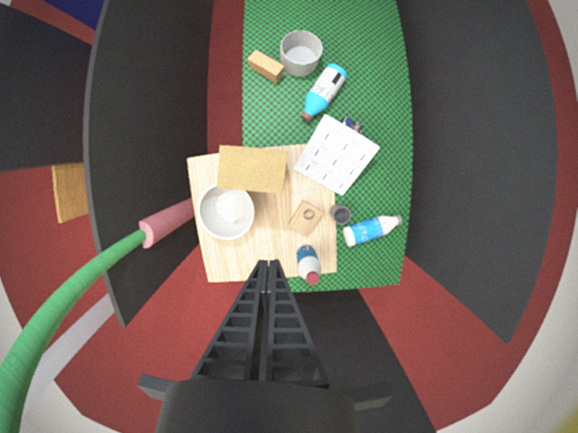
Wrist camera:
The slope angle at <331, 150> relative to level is 32°.
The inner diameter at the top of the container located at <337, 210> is 4.4cm.
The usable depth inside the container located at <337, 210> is 4.4cm.
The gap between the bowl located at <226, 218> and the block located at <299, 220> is 10.1cm.
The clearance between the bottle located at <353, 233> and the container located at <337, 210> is 1.9cm.
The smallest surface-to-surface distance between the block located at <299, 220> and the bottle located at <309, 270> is 2.9cm.
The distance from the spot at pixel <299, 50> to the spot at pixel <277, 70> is 12.7cm.
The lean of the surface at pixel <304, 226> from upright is 90°.
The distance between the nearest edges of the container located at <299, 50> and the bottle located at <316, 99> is 2.6cm.
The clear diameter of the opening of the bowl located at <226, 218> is 13.9cm.
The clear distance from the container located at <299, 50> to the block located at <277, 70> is 1.3cm.
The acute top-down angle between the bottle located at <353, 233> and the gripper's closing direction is 16°.
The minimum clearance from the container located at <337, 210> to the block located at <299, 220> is 2.3cm.
